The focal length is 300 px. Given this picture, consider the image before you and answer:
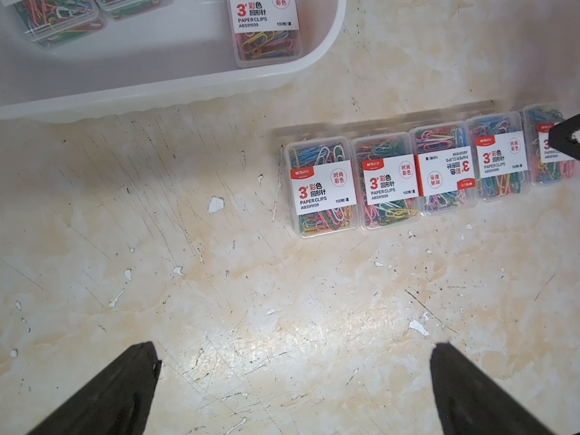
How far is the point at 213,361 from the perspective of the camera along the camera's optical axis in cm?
24.0

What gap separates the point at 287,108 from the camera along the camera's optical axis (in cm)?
23.9

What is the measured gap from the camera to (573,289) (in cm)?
30.6

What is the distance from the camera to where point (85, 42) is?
0.20 meters

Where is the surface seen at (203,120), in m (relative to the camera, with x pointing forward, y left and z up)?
(0.226, 0.068, 0.071)

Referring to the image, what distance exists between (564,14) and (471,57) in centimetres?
11.9

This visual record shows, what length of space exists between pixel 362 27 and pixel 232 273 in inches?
8.85

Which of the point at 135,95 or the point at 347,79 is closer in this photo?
the point at 135,95

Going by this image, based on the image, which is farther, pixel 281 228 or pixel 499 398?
pixel 281 228

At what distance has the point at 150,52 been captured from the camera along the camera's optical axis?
21.4 cm

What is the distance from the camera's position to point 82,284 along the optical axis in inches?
8.56

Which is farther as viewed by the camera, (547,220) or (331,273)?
(547,220)

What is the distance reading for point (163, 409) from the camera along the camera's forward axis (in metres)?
0.23

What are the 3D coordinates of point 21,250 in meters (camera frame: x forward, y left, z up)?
(0.208, 0.190, -0.022)

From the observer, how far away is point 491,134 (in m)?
0.25

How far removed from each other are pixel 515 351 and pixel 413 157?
21.2 cm

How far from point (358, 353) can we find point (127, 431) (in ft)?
0.69

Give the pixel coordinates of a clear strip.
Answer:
(425, 119)
